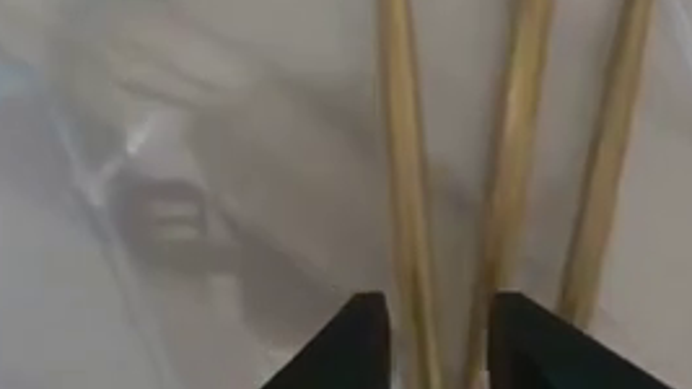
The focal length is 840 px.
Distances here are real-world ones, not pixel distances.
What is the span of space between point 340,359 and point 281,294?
0.276 feet

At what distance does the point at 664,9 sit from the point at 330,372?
0.120 metres

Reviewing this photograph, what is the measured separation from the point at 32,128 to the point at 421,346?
0.086 m

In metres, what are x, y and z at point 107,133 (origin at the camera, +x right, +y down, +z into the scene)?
(-0.046, -0.012, 0.163)

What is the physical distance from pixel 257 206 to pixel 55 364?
0.050 meters

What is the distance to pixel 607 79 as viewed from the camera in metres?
0.166

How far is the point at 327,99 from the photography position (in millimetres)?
164

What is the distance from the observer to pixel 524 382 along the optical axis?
0.093 m

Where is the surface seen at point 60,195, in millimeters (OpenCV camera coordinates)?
(-55, 0, 164)

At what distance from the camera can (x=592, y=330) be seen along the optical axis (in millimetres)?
170

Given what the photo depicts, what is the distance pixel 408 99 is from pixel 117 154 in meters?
0.057

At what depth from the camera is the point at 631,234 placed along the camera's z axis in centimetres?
16.8

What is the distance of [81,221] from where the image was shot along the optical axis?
0.164 meters

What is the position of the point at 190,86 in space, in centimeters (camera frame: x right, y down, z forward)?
(-3.0, -2.1, 16.3)

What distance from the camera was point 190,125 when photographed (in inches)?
6.44

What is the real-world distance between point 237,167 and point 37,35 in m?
0.046

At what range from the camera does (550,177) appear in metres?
0.167

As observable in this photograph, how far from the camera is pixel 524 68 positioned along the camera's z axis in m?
0.165
